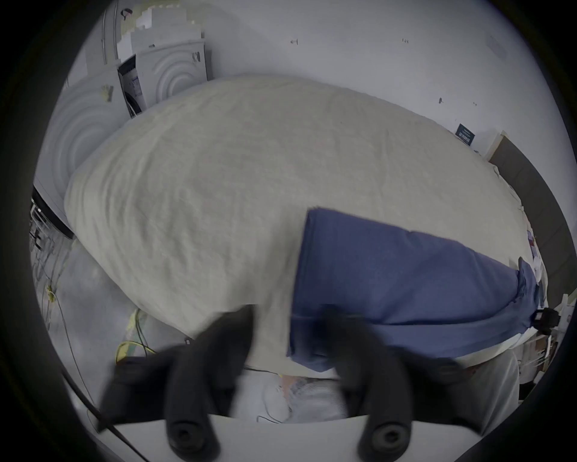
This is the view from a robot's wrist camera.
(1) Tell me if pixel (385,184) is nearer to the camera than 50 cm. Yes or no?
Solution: Yes
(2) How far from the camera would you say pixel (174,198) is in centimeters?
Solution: 17.7 cm.
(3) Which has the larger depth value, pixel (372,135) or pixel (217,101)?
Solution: That would be pixel (217,101).
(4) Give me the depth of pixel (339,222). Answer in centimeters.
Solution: Close to 17.6 cm.
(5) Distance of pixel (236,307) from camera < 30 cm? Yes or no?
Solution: Yes
